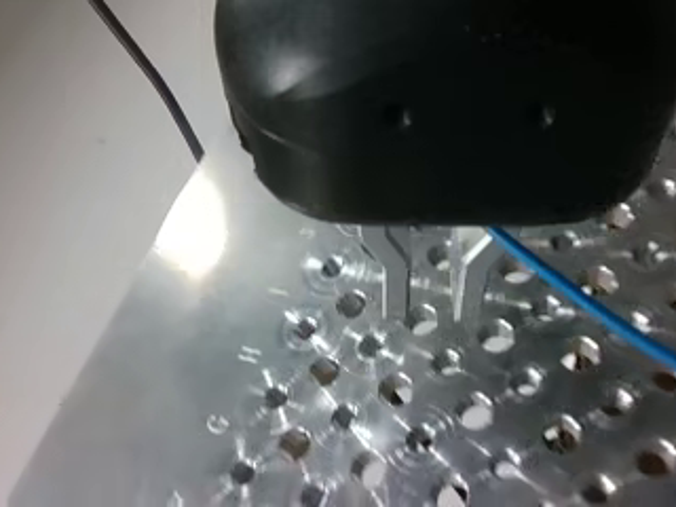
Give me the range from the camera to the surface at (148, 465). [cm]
16.9 centimeters
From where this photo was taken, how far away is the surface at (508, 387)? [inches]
5.9 inches
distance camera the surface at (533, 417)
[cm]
14.5 centimeters
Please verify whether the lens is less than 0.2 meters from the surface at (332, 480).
Yes
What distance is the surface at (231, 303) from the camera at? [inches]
7.4 inches
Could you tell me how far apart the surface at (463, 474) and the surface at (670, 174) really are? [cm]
9.5 centimeters
